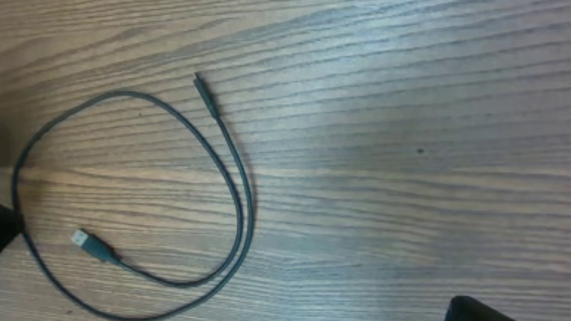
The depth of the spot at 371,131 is 365 millimetres.
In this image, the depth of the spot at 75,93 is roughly 400 millimetres.
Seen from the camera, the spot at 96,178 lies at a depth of 409 millimetres.
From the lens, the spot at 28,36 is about 401 millimetres away.
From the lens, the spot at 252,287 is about 399 millimetres away.
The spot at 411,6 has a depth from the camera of 349 millimetres.
